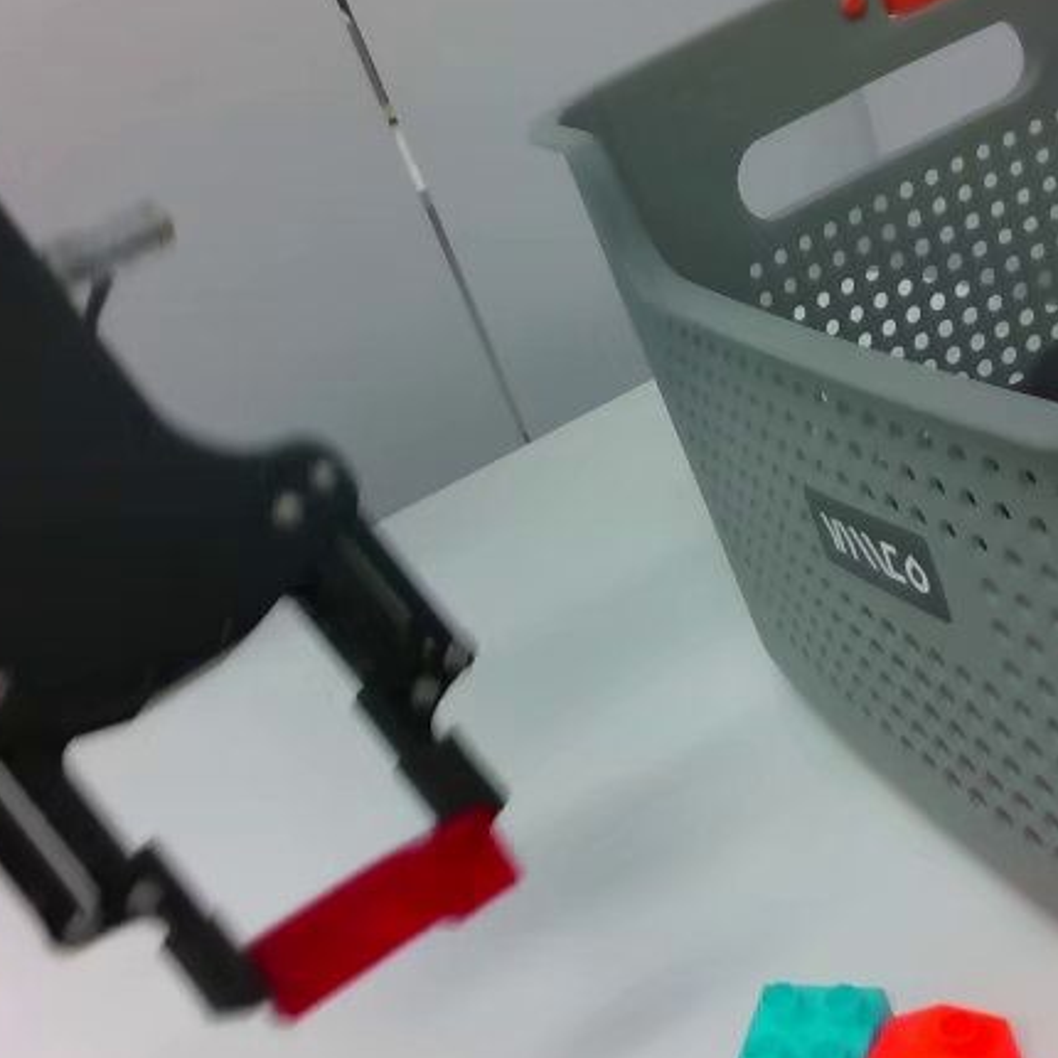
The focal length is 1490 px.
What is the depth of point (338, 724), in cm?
57.7
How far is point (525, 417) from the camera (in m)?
0.853
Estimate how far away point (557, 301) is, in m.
0.829
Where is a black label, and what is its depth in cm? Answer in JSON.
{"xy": [884, 554], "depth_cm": 33.3}
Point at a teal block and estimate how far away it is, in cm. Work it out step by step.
Pixel: (808, 1039)
Opposite edges: (744, 1044), (867, 1053)
Size in pixels = √((867 − 744)² + (1053 − 1044)²) = 123 px
Physical size ≈ 2.9 cm
Distance from the camera = focal length × physical size / size in pixels = 1490 × 2.9 / 123 = 35.1 cm
